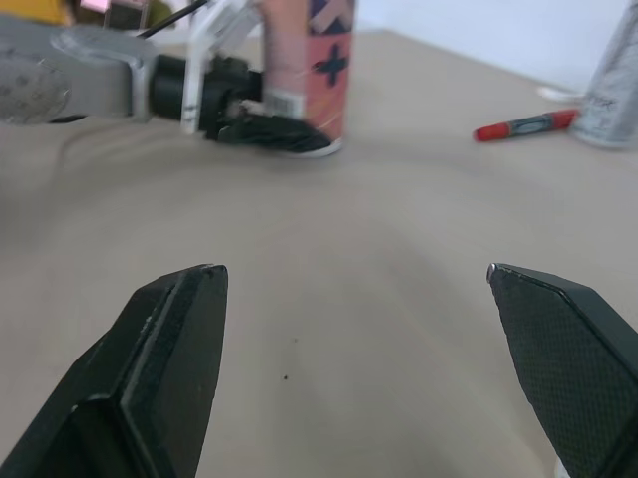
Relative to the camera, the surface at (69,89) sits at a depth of 26.1 cm.
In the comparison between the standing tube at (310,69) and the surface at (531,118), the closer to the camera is the standing tube at (310,69).
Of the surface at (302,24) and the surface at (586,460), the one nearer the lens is the surface at (586,460).
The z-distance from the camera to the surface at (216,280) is 9.0 cm.
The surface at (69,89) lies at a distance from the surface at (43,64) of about 2.0 cm.
